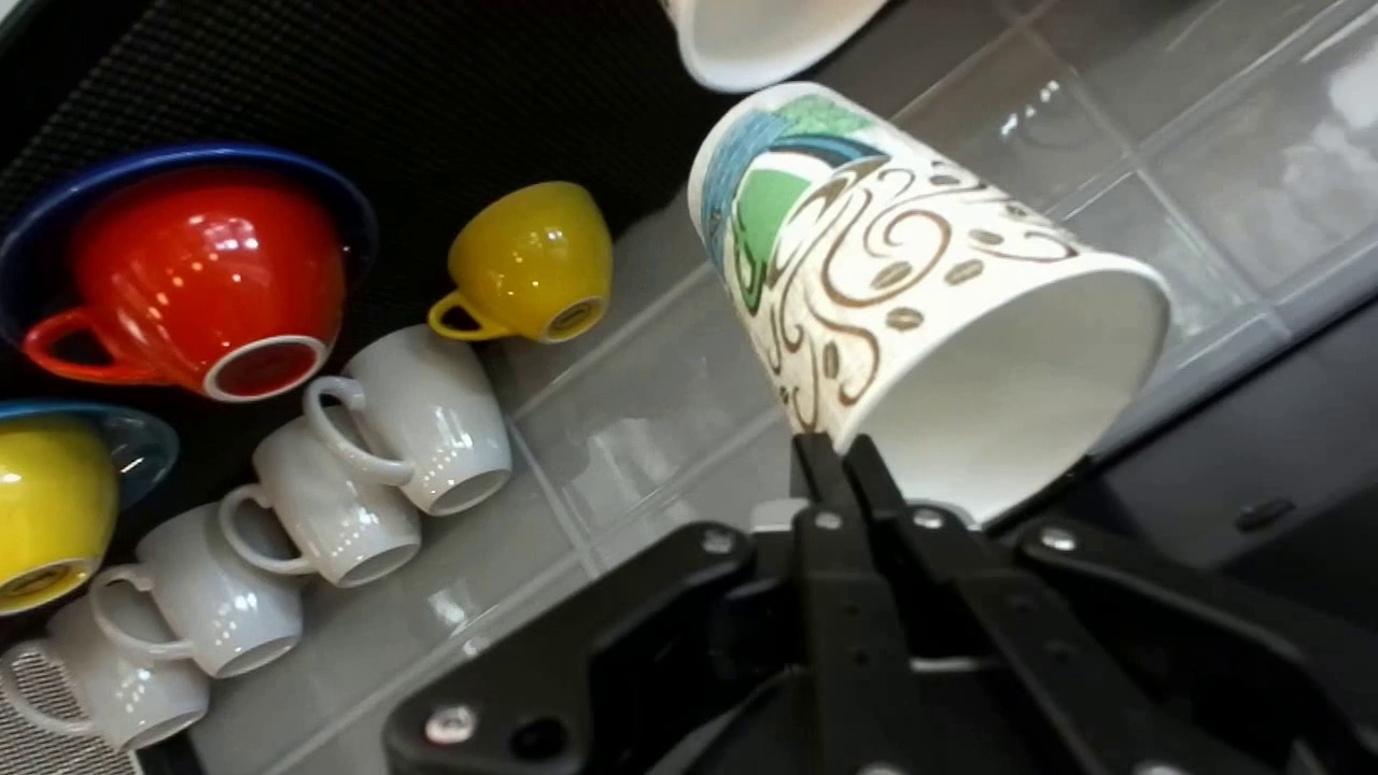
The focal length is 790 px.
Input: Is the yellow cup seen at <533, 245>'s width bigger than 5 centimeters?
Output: Yep
